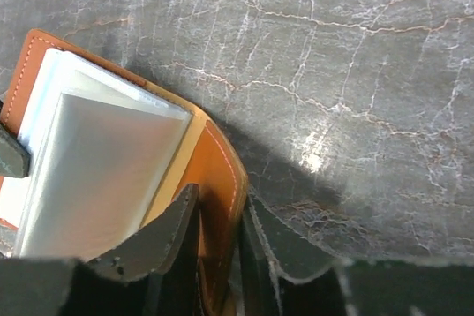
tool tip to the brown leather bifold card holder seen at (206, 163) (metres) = 0.01
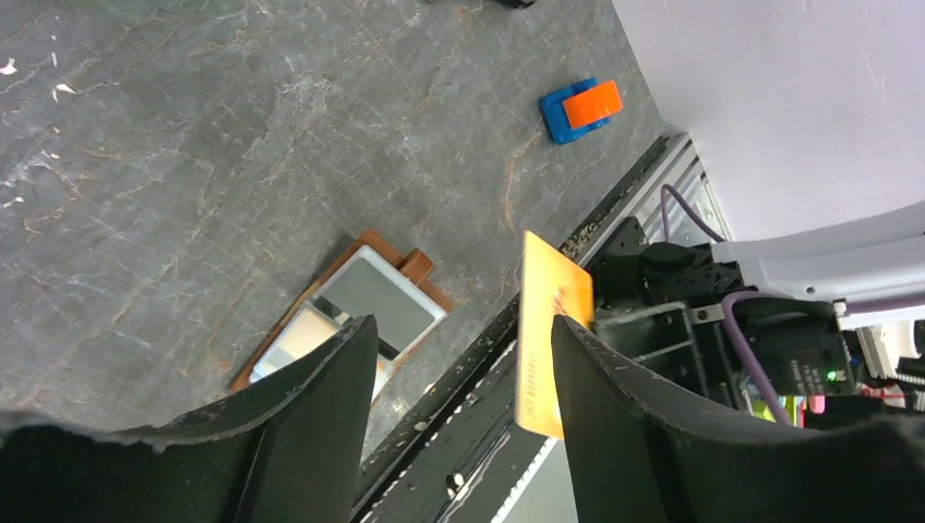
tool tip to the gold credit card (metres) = 0.08
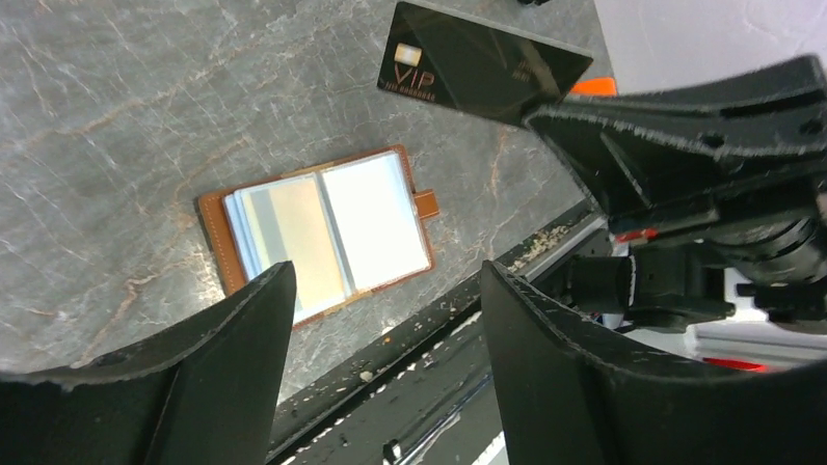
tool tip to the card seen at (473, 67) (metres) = 0.11
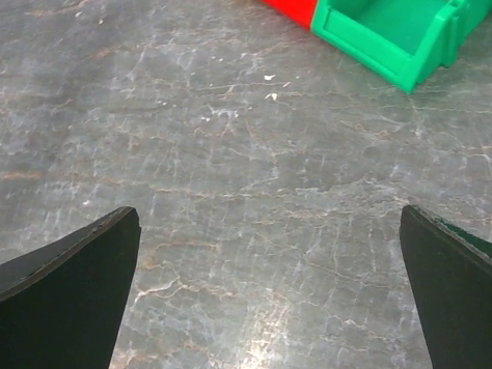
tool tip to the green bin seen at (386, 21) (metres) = 0.35
